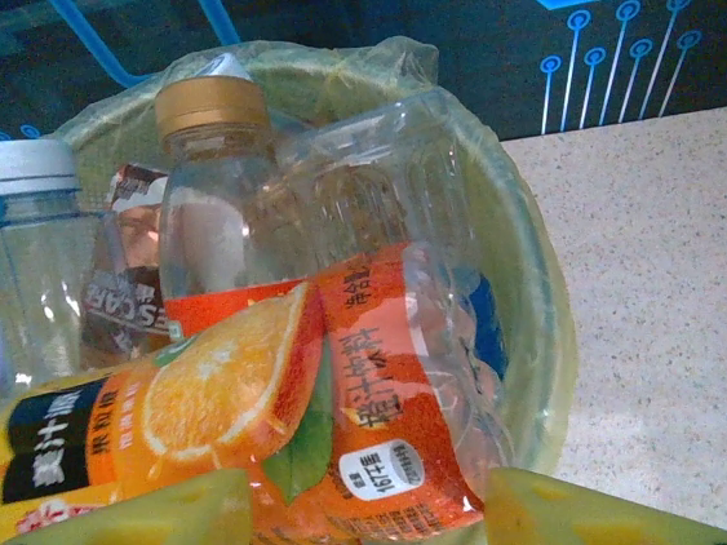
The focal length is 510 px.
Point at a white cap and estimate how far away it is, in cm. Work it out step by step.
Position in the image: (10, 167)
Endpoints: (22, 140), (27, 193)
Apparent size = √((27 - 22)² + (193 - 140)²) = 53 px
Actual size ≈ 1.8 cm
Depth = focal length · actual size / apparent size = 510 · 1.8 / 53 = 17.3 cm
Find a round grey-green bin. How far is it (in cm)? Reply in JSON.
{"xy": [323, 87], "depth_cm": 22.8}
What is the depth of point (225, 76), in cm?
17.1
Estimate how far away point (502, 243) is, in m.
0.175
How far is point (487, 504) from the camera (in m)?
0.093
